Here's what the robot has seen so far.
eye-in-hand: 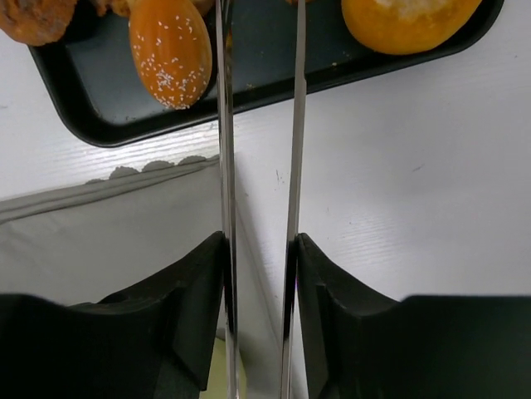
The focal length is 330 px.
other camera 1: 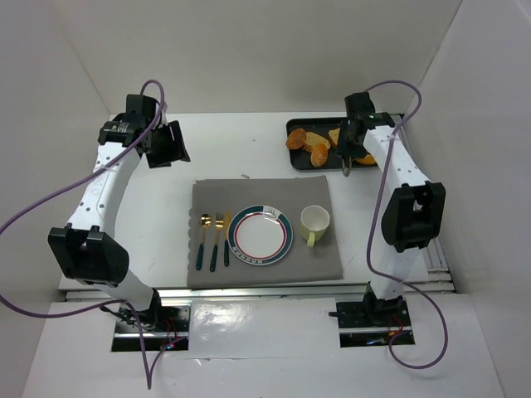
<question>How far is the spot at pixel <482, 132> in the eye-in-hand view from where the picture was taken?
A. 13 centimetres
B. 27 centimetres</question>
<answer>B.</answer>
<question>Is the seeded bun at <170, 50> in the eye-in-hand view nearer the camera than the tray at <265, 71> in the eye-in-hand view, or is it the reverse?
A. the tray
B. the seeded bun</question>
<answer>B.</answer>
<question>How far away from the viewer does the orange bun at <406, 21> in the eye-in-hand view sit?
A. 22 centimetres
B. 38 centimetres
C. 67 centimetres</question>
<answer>A.</answer>
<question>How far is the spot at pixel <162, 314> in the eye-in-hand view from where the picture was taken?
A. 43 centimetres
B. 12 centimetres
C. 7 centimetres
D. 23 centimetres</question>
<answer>C.</answer>
